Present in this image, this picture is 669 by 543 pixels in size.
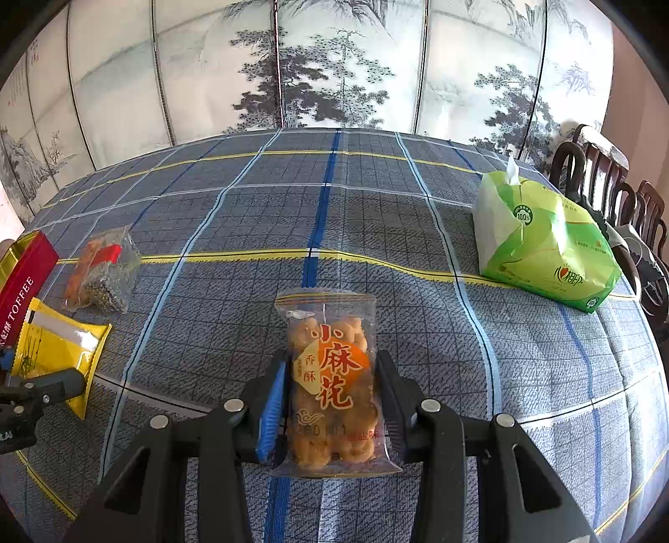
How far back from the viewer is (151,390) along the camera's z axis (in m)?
0.11

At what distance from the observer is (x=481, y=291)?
0.517 ft

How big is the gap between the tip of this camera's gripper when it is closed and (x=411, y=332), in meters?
0.05

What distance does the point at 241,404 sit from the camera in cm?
7.4

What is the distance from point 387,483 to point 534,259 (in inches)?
6.37

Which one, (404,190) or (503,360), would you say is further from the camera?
(404,190)

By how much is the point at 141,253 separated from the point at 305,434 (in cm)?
20.7

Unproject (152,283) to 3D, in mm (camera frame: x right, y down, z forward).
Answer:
(-135, -4, 163)

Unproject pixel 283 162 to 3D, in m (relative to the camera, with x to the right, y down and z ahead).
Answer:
(-0.057, -0.159, 0.291)

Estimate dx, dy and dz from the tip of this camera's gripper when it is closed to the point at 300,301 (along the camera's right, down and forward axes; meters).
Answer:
(-0.016, -0.030, 0.001)

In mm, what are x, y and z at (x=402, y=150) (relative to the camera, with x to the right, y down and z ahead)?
(108, -206, 331)

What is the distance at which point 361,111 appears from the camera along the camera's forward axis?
0.75 metres

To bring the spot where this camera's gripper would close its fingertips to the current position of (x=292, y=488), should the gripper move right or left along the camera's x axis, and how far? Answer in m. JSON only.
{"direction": "left", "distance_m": 0.017}

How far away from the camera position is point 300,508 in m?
0.08

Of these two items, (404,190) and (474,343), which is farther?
(404,190)

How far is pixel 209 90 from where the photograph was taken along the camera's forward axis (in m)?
0.64

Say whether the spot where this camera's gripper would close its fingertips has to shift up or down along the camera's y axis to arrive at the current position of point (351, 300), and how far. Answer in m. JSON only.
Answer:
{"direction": "up", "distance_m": 0.030}

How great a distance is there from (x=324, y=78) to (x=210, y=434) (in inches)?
36.98

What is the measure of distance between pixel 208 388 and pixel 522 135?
1245 millimetres

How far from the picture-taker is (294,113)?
0.73 m

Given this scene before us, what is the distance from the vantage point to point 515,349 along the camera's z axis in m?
0.13

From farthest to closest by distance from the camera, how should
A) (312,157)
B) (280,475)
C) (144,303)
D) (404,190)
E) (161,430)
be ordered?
1. (312,157)
2. (404,190)
3. (144,303)
4. (280,475)
5. (161,430)

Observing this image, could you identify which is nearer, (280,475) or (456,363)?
(280,475)

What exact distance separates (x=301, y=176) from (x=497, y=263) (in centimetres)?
21.3

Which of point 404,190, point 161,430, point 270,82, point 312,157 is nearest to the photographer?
point 161,430

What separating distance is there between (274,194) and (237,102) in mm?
777

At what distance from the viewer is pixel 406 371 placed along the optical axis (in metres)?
0.12
